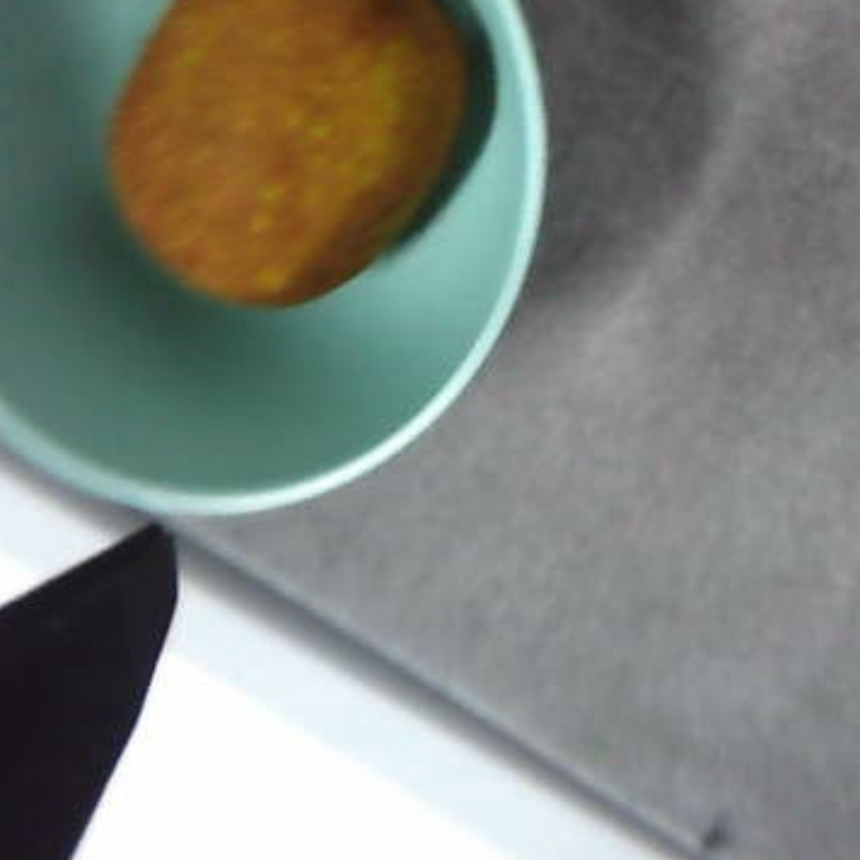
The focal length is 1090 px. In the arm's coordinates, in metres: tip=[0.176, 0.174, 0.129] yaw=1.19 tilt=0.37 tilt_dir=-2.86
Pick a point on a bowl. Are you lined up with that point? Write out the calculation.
Bowl: pixel (165, 397)
Spot straight below the gripper: (692, 401)
Gap right in the picture ≈ -0.095 m
Gap up in the picture ≈ 0.003 m
Picture right, in the arm's axes = (cos(yaw), sin(yaw)) = (cos(1.19), sin(1.19)) = (0.372, 0.928)
Picture up, in the arm's axes = (-sin(yaw), cos(yaw)) = (-0.928, 0.372)
Move = gap right × picture right + gap up × picture up = -0.095 × (0.372, 0.928) + 0.003 × (-0.928, 0.372) = (-0.038, -0.087) m
New position = tip + move = (0.176, 0.174) + (-0.038, -0.087) = (0.138, 0.087) m
Length of the move = √((-0.038)² + (-0.087)²) = 0.095 m
Lined up (within 0.02 m)? 0.095 ≥ 0.02, so no
